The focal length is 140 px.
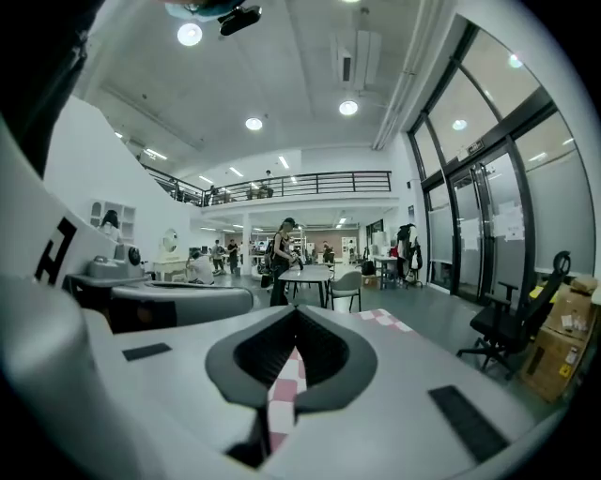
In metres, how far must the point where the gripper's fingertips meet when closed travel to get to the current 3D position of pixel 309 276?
1.924

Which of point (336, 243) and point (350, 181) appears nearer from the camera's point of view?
point (350, 181)

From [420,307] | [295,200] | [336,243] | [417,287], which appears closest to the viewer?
[420,307]

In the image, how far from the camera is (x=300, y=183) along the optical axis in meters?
4.930

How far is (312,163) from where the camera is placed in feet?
16.105

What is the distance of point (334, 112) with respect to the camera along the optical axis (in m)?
3.562

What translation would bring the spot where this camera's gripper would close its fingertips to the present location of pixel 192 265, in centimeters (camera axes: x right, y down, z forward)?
(-246.1, 66.5, 277.3)

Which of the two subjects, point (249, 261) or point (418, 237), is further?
point (249, 261)

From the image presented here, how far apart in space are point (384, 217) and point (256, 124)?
572.0cm

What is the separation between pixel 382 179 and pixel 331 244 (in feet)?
10.559

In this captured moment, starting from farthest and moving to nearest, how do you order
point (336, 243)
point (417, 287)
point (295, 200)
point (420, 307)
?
point (336, 243), point (295, 200), point (417, 287), point (420, 307)

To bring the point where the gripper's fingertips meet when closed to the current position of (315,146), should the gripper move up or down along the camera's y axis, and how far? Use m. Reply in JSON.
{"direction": "up", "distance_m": 3.269}

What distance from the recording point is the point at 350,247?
5.745m

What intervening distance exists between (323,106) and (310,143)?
4.515ft

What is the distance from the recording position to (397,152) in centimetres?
358.9

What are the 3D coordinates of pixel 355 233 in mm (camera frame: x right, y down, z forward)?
(2456, -66, 5798)

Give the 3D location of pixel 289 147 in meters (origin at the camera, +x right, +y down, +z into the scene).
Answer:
(-0.287, -3.190, 4.676)

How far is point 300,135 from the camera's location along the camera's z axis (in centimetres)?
438.1

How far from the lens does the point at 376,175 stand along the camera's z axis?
444.4 cm

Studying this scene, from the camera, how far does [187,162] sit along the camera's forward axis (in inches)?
193.60

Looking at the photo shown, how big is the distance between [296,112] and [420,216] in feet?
15.490

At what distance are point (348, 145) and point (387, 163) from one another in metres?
1.559

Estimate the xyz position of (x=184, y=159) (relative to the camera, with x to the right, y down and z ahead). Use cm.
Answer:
(-488.3, -327.5, 474.7)

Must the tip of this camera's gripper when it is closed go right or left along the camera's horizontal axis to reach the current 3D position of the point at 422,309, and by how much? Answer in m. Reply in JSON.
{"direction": "right", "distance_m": 2.156}

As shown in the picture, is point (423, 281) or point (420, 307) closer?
point (420, 307)

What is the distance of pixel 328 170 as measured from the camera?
4782mm

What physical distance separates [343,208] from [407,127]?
3.285 meters
